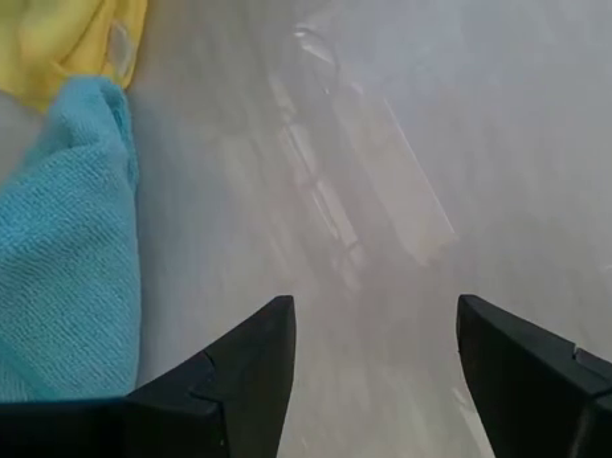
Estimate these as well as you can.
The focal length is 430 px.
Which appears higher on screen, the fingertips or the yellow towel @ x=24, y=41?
the yellow towel @ x=24, y=41
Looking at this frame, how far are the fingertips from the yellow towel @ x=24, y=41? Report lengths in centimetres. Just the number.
22.7
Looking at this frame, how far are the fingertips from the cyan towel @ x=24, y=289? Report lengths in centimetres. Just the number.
14.4
